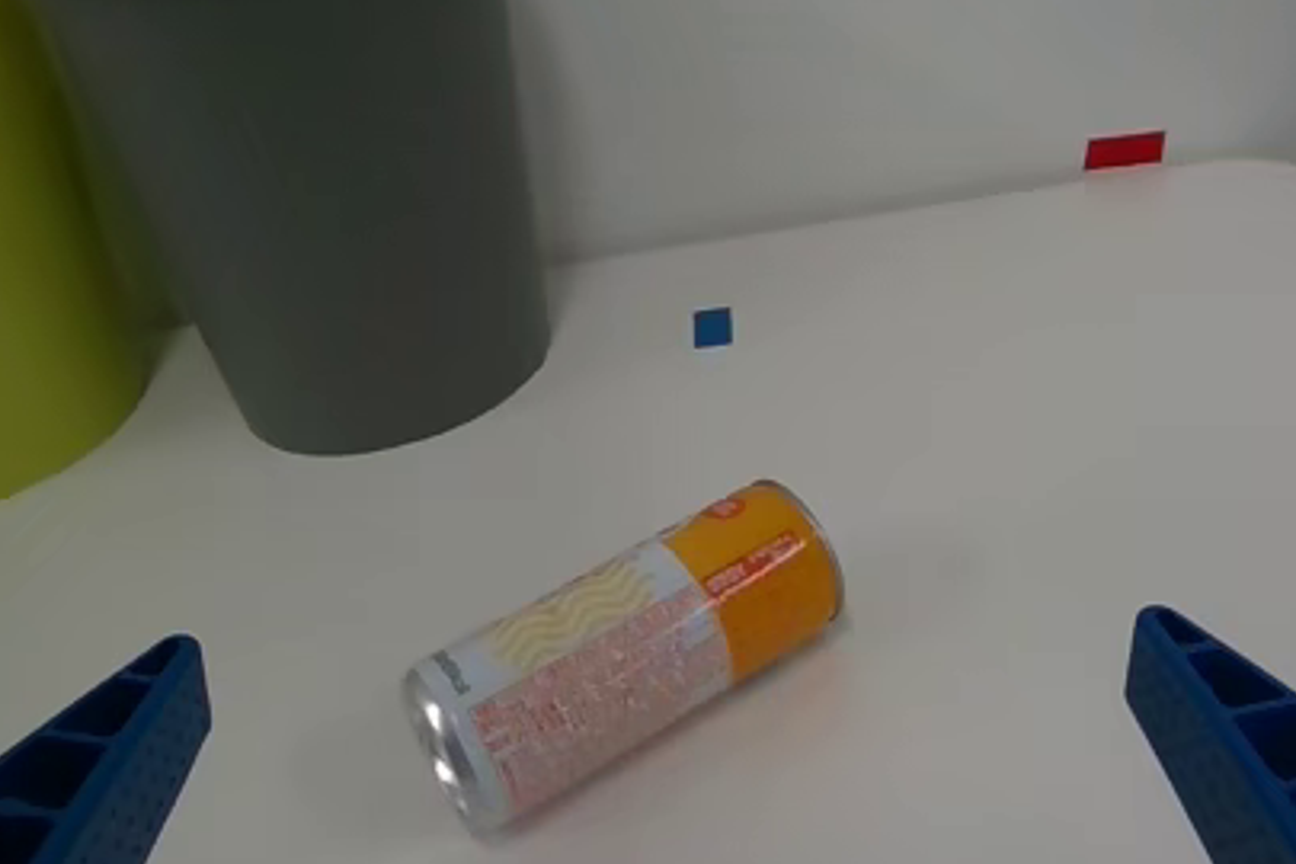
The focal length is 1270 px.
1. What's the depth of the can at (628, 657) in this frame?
roughly 36.5 cm
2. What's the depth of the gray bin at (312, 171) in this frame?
roughly 49.9 cm
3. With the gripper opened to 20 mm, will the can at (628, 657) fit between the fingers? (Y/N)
N
